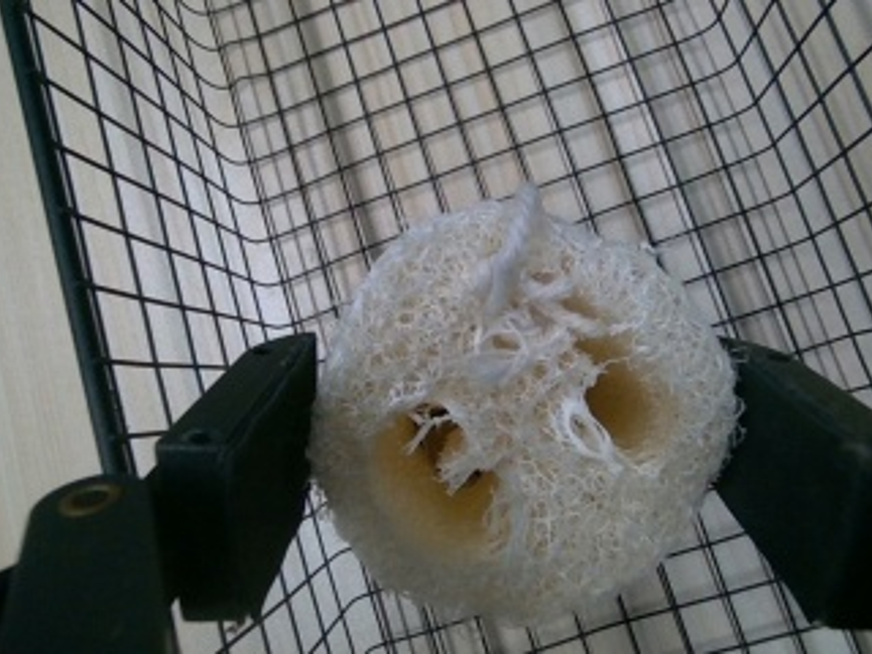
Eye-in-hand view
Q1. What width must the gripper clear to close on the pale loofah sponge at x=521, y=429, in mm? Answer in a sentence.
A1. The estimated width of the pale loofah sponge at x=521, y=429 is 49 millimeters.

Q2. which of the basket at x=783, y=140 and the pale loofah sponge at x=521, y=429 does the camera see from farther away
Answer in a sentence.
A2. Out of the basket at x=783, y=140 and the pale loofah sponge at x=521, y=429, the one further from the camera is the basket.

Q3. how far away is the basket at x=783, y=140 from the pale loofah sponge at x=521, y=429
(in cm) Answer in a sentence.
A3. Between the pale loofah sponge at x=521, y=429 and the basket at x=783, y=140, the distance is 13.6 centimeters.

